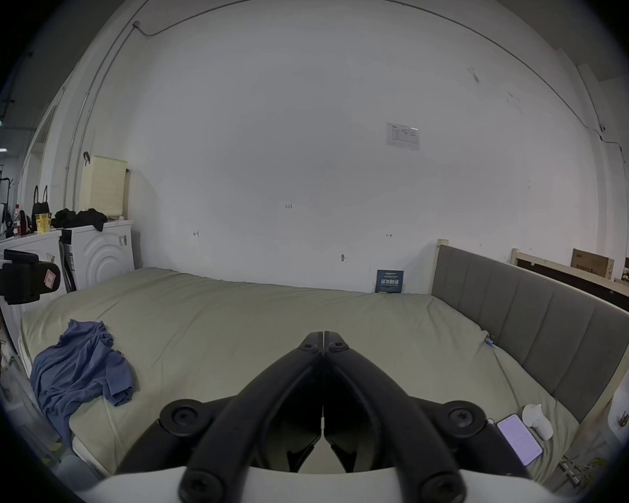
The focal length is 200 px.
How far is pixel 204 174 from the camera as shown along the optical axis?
3.800 ft

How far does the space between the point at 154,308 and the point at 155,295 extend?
0.162 m

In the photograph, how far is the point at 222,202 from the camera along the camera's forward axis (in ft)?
3.876

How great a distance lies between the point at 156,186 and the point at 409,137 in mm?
1826

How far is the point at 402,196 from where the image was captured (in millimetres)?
1112

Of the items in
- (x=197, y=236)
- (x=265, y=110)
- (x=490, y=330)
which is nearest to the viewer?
(x=490, y=330)

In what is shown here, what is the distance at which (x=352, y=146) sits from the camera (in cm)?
108.1

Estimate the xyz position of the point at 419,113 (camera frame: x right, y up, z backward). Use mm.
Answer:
(675, 904, -1000)

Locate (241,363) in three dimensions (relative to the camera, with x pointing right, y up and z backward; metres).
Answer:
(-0.206, -0.314, -0.491)

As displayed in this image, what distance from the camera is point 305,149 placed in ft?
3.608

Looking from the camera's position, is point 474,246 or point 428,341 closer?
point 428,341

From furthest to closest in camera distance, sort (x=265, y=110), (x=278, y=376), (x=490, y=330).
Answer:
1. (x=265, y=110)
2. (x=490, y=330)
3. (x=278, y=376)

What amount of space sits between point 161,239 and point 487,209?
7.875ft

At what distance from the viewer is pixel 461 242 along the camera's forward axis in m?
1.124

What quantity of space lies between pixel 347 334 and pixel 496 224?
4.484ft

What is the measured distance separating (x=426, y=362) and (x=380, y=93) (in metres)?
1.452

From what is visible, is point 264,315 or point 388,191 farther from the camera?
point 388,191

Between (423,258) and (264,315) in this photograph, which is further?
(423,258)

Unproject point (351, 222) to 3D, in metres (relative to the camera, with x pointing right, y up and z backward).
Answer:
(0.216, 0.172, -1.159)

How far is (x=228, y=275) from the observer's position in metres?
1.256

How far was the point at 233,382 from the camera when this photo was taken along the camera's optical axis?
41.5cm

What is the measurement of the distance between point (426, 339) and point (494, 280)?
360 millimetres

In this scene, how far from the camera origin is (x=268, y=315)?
31.08 inches
